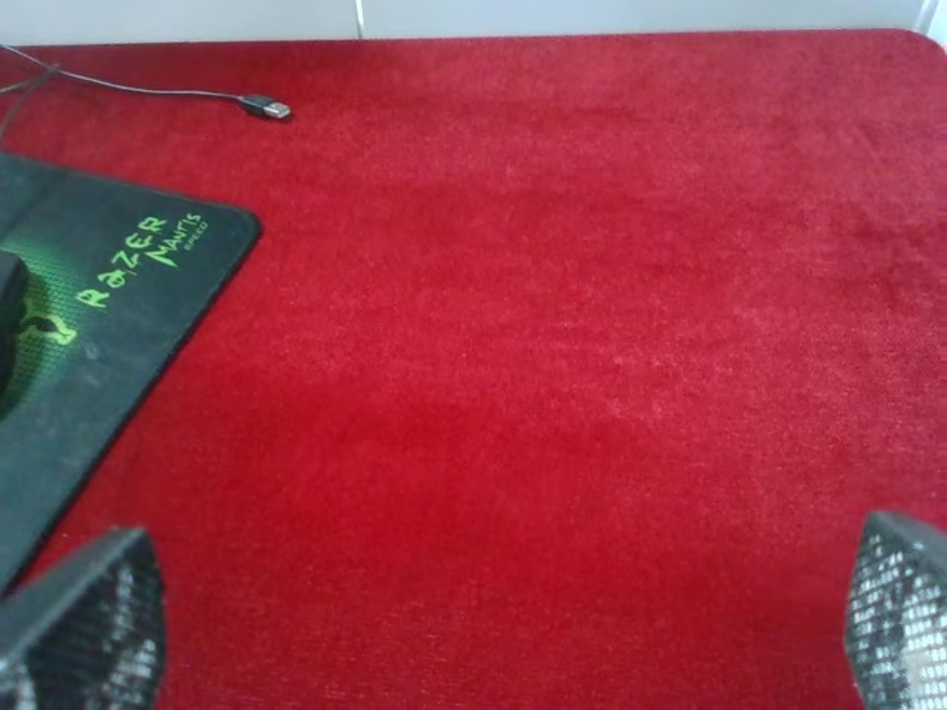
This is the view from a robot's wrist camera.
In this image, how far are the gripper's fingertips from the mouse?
0.427 m
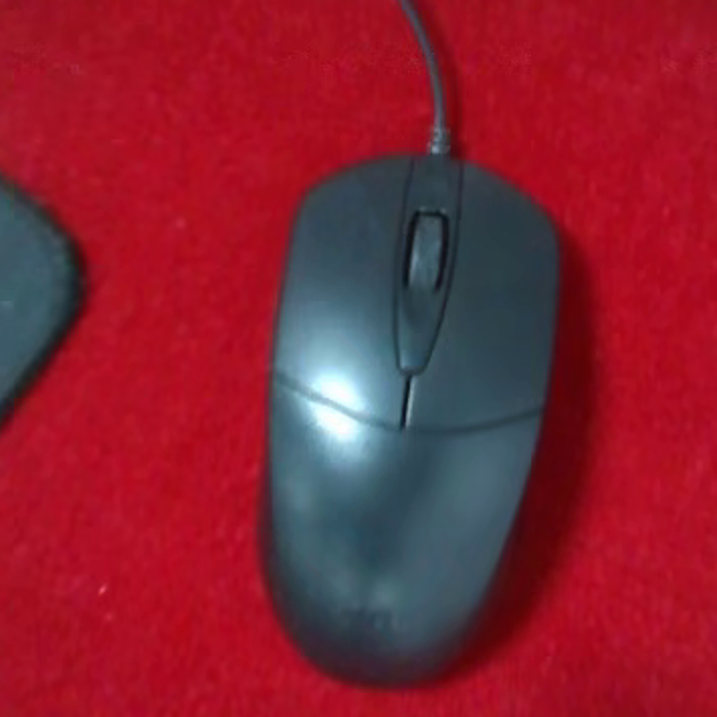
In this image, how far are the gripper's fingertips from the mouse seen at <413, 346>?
0.127 m
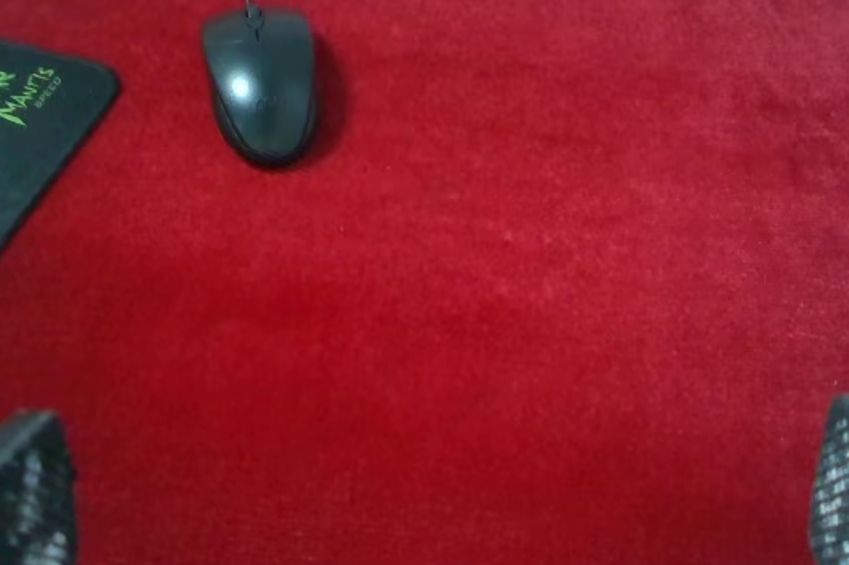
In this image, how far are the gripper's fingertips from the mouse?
0.392 m
